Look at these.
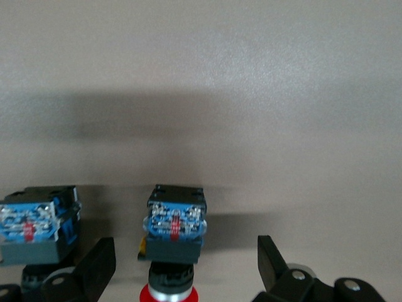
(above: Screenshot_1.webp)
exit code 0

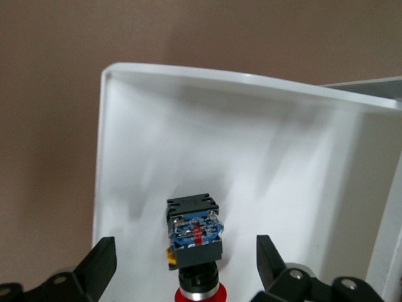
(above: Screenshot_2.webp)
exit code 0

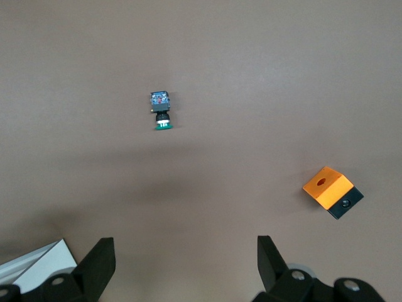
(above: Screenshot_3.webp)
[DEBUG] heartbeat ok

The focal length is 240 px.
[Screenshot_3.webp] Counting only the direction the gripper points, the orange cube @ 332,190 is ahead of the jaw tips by thirty-one centimetres.
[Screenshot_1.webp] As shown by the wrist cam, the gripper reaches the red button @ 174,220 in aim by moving up.
